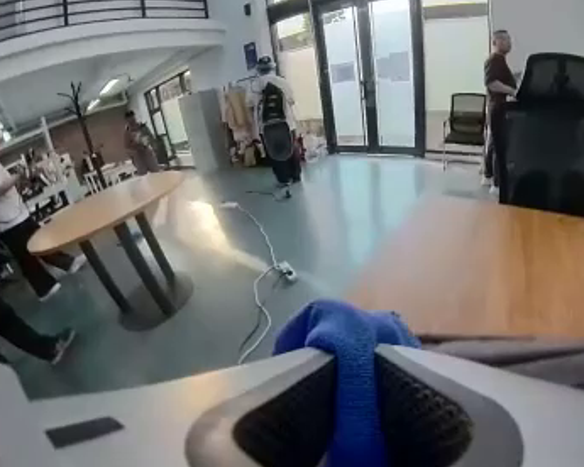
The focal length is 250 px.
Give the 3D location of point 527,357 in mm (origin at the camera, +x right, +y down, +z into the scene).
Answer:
(160, 93, 122)

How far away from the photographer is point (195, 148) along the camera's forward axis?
5303mm

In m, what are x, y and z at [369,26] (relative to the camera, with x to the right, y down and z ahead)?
(0.998, -3.092, 3.009)

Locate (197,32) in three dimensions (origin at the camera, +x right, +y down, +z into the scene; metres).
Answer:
(-1.969, -3.677, 4.085)

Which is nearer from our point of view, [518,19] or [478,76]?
[518,19]

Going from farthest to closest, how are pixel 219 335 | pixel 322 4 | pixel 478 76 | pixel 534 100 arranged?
1. pixel 322 4
2. pixel 478 76
3. pixel 219 335
4. pixel 534 100

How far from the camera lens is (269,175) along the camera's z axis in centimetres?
403.6

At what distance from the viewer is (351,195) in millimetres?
2762

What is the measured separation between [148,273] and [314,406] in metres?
1.692

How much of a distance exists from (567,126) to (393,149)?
346.0cm

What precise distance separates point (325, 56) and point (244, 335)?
4250mm

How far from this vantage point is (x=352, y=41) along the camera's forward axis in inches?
129.63

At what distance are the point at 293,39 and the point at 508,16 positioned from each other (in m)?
3.424

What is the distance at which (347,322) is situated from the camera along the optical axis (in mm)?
109

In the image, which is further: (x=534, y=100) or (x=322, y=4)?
(x=322, y=4)

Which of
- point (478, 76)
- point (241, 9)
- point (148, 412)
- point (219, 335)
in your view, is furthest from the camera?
point (241, 9)

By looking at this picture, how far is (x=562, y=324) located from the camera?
0.728ft

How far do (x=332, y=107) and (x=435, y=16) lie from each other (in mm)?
2187

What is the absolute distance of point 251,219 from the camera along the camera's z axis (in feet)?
8.933

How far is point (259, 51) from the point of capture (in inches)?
159.00

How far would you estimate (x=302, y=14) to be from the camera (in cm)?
352.5
